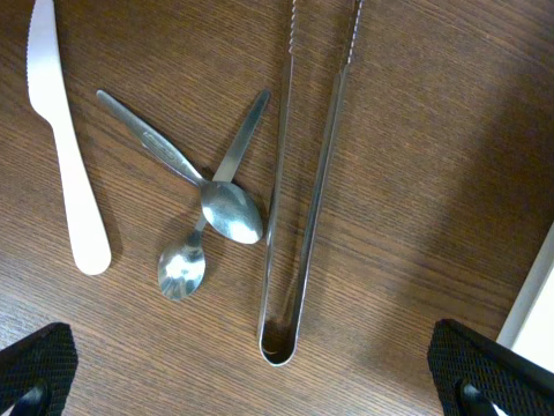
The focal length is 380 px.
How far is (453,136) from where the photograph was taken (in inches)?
9.62

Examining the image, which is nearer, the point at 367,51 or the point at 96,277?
the point at 96,277

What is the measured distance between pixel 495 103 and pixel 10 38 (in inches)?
12.14

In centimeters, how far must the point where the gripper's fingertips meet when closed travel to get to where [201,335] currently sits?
14.3

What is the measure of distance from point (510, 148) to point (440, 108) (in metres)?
0.052

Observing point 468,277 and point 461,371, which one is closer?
point 461,371

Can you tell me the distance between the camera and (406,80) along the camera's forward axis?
0.243 meters

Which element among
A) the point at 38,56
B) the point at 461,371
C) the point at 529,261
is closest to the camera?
the point at 461,371

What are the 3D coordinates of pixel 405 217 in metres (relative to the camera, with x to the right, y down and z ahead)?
(0.080, 0.006, 0.240)

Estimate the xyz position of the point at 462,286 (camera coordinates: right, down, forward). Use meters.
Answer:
(0.116, 0.049, 0.242)

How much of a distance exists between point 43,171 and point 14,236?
1.69 inches

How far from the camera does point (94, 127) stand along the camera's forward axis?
224 millimetres

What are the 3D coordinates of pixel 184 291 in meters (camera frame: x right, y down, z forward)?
(-0.056, 0.050, 0.223)

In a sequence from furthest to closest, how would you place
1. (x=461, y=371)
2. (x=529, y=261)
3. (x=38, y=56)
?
(x=529, y=261)
(x=38, y=56)
(x=461, y=371)

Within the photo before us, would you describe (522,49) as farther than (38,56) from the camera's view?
Yes

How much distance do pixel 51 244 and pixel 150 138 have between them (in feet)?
0.290

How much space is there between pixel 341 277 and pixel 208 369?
0.323 ft

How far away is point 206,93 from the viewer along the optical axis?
0.231 m

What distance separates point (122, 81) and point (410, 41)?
18.3 centimetres

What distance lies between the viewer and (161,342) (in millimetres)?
223

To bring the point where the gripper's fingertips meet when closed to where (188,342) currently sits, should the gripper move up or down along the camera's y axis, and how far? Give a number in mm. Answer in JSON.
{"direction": "down", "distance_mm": 48}

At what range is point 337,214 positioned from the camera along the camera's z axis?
0.236 metres

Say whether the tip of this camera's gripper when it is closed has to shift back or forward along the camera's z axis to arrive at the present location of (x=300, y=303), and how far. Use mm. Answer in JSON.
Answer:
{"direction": "forward", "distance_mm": 135}

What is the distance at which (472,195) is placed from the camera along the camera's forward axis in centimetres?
24.4

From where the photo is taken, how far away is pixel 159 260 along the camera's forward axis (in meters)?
0.225

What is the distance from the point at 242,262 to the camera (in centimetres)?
22.9

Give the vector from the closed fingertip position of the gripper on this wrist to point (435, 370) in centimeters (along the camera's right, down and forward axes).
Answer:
(4.6, 0.7, 0.1)
